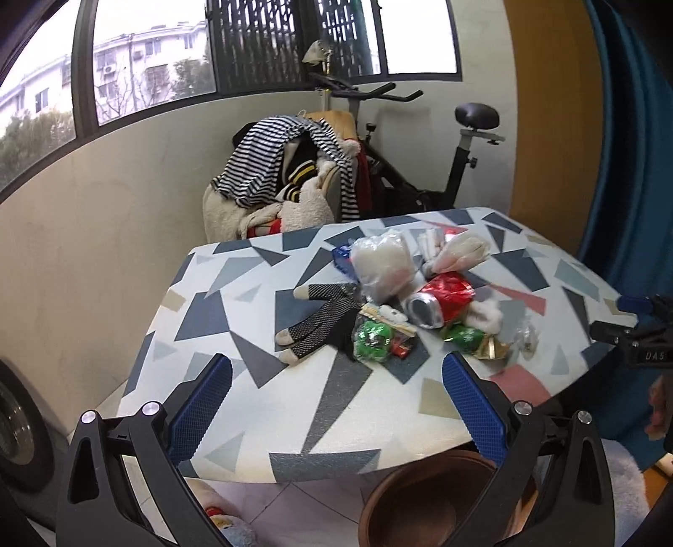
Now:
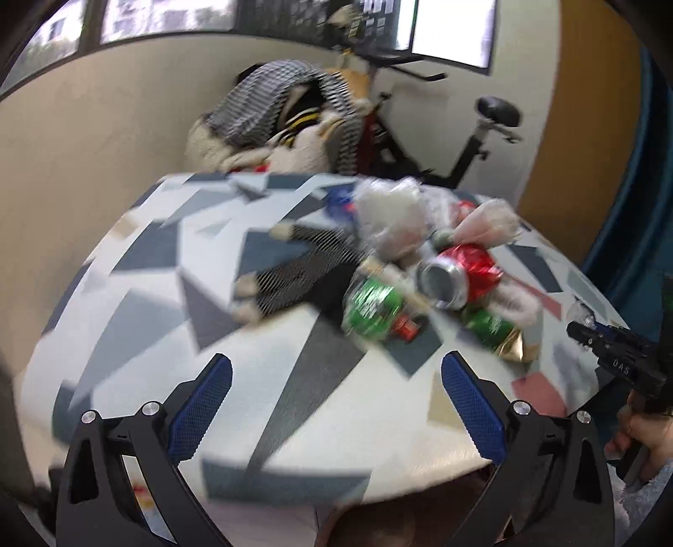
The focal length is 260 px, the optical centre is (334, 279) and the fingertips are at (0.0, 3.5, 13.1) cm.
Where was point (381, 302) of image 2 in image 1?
[376, 336]
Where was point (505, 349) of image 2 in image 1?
[481, 352]
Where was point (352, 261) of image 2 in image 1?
[355, 307]
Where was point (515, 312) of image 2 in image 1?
[484, 322]
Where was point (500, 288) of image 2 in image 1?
[473, 305]
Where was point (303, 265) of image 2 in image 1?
[321, 316]
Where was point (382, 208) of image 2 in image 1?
[372, 261]
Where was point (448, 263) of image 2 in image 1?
[425, 296]
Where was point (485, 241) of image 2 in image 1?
[457, 269]
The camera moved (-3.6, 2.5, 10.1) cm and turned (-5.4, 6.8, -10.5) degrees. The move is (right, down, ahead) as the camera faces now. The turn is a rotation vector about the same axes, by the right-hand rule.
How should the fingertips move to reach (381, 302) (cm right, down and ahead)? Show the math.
In image 1: (376, 336)
Lens distortion: small
Corrected for the turn = (376, 336) rotated by (5.4, -6.8, 10.5) degrees = (336, 314)
Shift in x = 336 - 381 = -45 px
Pixels from centre = 336 - 334 = 2 px
Depth = (focal length * move right - pixels from centre * move ahead) / shift = (260 * (-3.6) - 2 * 10.1) / (-45) = (-936 - 20.2) / (-45) = -956.2 / (-45) = 21.2 cm
Right of the camera = (x - centre x) * depth / focal length = (381 - 334) * 21.2 / 260 = 3.8 cm
Down from the camera = (y - centre y) * depth / focal length = (302 - 279) * 21.2 / 260 = 1.9 cm
Offset = (right, down, depth) - fingertips = (3.8, 1.9, 21.2) - (0.0, 3.5, 13.1) = (3.8, -1.6, 8.1) cm
If I closed now, would that point be between the fingertips? no
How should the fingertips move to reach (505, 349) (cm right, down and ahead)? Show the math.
In image 1: (481, 352)
Lens distortion: too large to triangulate
Depth by eye ~ 21.6 cm
Right of the camera ~ 17.4 cm
Down from the camera ~ 7.1 cm
Offset = (right, down, depth) - fingertips = (17.4, 7.1, 21.6) - (0.0, 3.5, 13.1) = (17.4, 3.6, 8.5) cm
If I closed now, would that point be between the fingertips? no
